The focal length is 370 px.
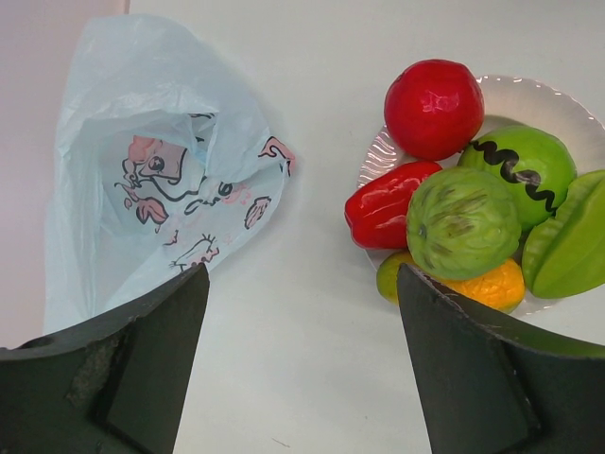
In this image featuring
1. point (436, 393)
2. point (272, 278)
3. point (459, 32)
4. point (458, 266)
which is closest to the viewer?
point (436, 393)

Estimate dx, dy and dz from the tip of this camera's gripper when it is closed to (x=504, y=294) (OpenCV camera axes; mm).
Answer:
(140, 27, 106)

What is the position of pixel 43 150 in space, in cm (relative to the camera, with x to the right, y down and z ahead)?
(-38.2, -11.6, 53.4)

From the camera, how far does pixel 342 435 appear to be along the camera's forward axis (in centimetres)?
40.8

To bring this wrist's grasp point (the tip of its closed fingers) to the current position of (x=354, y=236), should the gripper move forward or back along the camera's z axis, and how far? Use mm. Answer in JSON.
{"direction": "forward", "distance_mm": 160}

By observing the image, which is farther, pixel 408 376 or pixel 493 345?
pixel 408 376

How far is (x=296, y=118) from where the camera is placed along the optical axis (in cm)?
43.7

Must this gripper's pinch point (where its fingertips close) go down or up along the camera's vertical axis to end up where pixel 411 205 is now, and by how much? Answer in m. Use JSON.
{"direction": "up", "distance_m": 0.034}

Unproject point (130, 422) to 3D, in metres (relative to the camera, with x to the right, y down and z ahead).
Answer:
(-0.040, 0.044, 0.085)

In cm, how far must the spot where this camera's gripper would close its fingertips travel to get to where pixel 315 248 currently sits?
27.6

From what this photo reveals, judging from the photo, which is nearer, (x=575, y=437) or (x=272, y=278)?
(x=575, y=437)

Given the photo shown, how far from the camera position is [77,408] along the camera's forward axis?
0.065m

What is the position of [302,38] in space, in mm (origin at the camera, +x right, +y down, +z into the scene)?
(-3, -226, 433)

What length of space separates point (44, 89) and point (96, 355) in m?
0.604

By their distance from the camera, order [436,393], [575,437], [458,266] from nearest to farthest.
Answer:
1. [575,437]
2. [436,393]
3. [458,266]

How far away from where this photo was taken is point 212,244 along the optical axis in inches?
17.83

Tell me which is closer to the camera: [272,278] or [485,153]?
[485,153]

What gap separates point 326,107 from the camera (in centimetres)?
41.8

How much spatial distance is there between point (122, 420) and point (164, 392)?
0.97 inches

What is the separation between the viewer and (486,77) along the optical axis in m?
0.308

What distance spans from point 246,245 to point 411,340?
0.359 m

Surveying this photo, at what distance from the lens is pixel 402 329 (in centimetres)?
37.7

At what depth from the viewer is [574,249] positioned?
23.8 cm

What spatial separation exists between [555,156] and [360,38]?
24.4cm

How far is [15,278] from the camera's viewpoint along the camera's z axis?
0.528 m

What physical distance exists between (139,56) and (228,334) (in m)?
0.343

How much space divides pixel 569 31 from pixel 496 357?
1.173 ft
